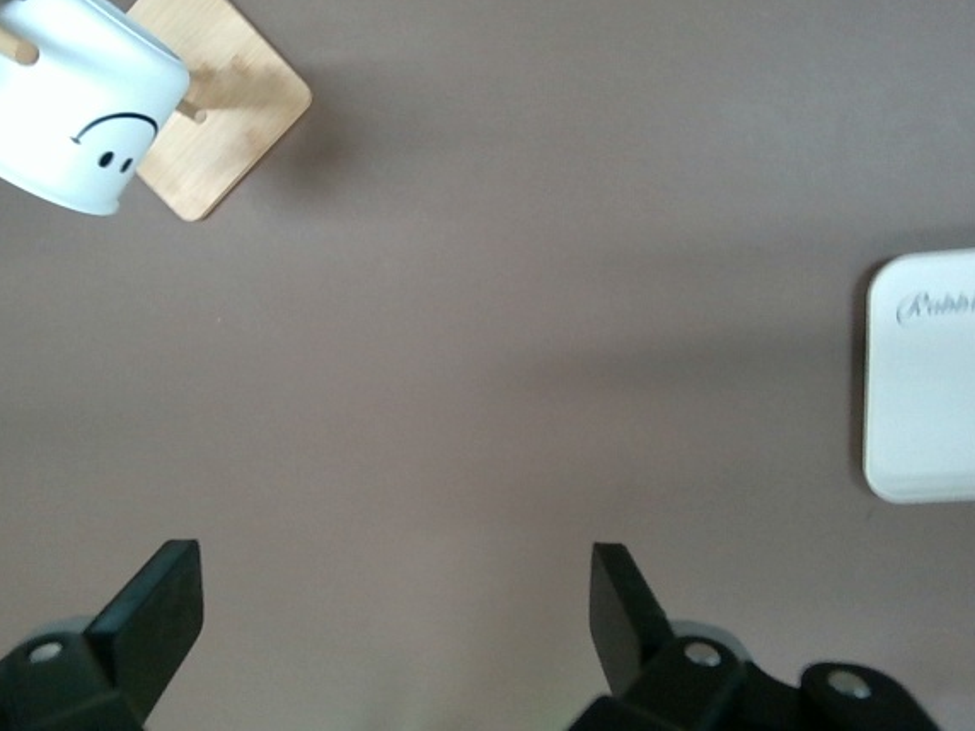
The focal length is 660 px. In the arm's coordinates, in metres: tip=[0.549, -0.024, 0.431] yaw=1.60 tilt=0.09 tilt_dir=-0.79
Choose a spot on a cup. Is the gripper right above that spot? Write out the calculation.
Cup: at (63, 126)
Spot straight below the gripper: (458, 326)
Error right in the image ≈ -0.169 m
Error up in the image ≈ 0.136 m
Image right, in the arm's axes = (cos(yaw), sin(yaw)) = (cos(1.60), sin(1.60)) = (-0.029, 1.000)
Image up, in the arm's axes = (-sin(yaw), cos(yaw)) = (-1.000, -0.029)
Move = error right * image right + error up * image up = -0.169 * (-0.029, 1.000) + 0.136 * (-1.000, -0.029) = (-0.131, -0.173) m
Goal = tip + move = (0.549, -0.024) + (-0.131, -0.173) = (0.418, -0.197) m
Length of the move = sqrt((-0.131)^2 + (-0.173)^2) = 0.217 m
Lined up (within 0.02 m)? 0.217 >= 0.02, so no
